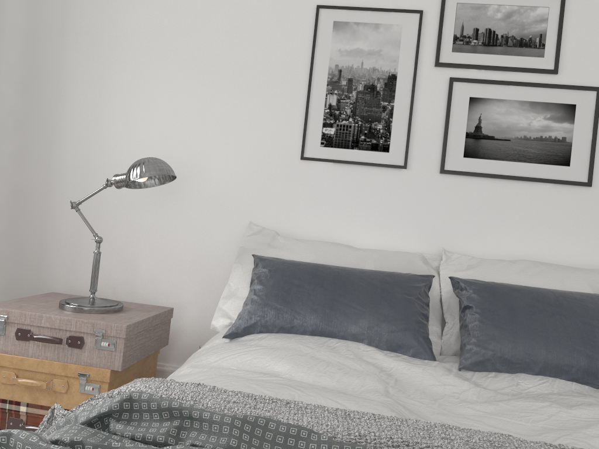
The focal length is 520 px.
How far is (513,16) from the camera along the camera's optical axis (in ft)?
8.46

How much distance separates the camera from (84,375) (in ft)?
6.80

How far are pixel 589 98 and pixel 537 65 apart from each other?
294 millimetres

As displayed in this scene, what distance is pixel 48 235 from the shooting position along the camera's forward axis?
9.44 ft

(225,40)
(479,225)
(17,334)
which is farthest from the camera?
(225,40)

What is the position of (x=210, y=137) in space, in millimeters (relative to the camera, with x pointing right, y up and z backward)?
(-474, 464, -2772)

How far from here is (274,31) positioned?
8.99 feet

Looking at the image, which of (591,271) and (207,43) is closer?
(591,271)

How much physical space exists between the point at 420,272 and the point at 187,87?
5.11ft

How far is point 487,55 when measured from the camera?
2593 millimetres

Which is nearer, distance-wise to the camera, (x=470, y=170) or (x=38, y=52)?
(x=470, y=170)

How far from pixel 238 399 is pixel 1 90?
8.33 ft

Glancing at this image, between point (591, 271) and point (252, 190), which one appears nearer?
point (591, 271)

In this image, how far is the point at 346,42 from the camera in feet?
8.80

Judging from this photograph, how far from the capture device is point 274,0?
2743mm

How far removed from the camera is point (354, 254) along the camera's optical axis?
94.5 inches

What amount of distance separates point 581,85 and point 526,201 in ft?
2.06

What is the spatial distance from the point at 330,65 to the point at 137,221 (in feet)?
4.35

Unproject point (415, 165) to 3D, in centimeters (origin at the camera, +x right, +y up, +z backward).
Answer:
(59, 30, -263)

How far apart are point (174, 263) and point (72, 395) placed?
88cm

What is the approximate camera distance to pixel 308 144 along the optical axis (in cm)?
270

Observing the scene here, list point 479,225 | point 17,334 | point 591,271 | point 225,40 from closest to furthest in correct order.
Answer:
1. point 17,334
2. point 591,271
3. point 479,225
4. point 225,40

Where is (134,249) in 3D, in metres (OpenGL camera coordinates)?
(-0.89, -0.14, -2.81)
